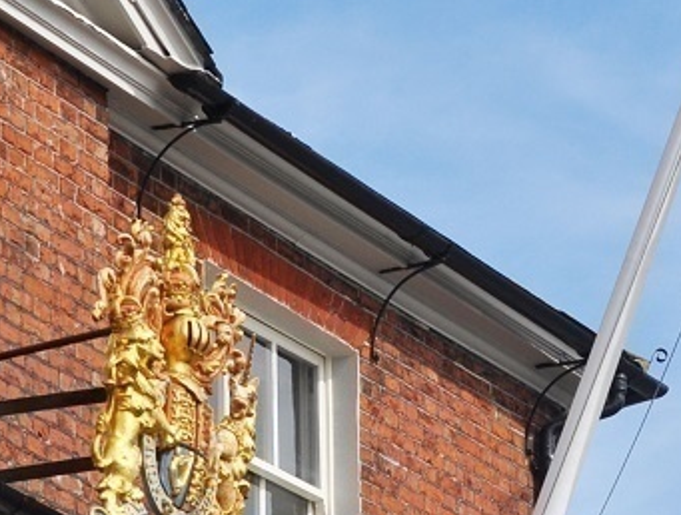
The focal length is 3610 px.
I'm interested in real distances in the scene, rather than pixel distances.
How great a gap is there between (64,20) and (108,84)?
521 mm

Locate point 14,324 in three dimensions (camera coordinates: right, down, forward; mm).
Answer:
(-1492, 307, 16552)

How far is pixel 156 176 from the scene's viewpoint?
18.3m

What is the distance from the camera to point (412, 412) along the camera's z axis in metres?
20.0

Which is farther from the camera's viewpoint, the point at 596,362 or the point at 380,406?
the point at 380,406

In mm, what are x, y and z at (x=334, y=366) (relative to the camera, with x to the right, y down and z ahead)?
(-33, 593, 19705)

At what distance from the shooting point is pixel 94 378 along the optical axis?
17.3 m

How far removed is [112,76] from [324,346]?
2.51 metres

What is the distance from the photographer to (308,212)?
19.1 metres

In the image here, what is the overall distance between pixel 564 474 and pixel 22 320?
8.46 ft

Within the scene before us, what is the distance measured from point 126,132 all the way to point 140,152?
0.49ft

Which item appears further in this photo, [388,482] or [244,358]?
[388,482]

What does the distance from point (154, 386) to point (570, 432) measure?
2.80 meters

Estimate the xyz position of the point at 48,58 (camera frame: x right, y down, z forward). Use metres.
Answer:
(-1.41, -0.96, 17.41)

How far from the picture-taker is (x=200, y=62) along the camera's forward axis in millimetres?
18259

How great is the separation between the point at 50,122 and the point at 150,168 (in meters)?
1.09

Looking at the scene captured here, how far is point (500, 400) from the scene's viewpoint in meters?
20.9

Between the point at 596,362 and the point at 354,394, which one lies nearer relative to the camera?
the point at 596,362

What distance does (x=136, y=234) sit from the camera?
14.6 m

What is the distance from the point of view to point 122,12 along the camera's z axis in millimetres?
17724

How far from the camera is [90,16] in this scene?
58.1 feet
